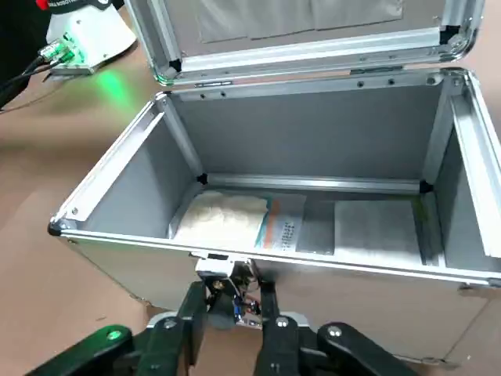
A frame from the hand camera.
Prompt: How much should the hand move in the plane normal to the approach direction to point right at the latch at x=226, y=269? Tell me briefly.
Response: Shift 0 cm to the left and 2 cm up.

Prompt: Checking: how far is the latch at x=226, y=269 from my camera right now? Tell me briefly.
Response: Approximately 14 cm.

